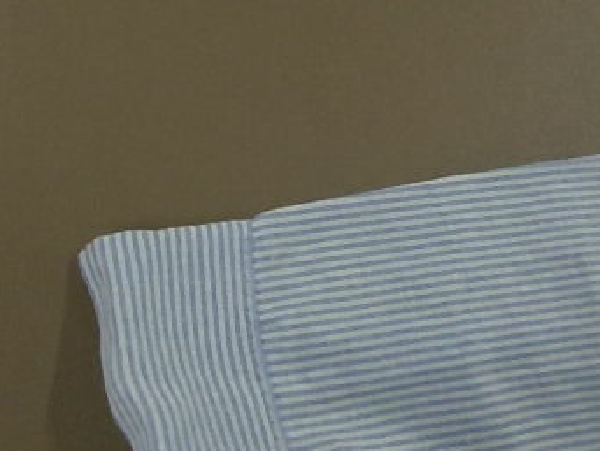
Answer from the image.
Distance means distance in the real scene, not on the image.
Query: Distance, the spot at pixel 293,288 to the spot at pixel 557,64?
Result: 4.1 inches
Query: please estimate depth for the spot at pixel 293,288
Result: 7.9 inches
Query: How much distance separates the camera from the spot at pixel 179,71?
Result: 8.2 inches
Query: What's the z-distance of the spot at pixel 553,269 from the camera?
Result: 8.6 inches
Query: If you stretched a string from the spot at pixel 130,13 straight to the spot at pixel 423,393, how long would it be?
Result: 4.8 inches
